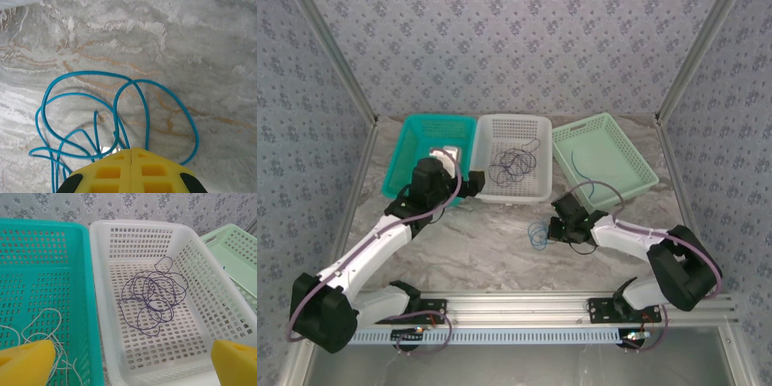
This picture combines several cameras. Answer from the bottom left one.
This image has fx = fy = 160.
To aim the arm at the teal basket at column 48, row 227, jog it 170 mm to the left and 49 mm up.
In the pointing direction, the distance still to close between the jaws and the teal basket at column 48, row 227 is 268 mm.
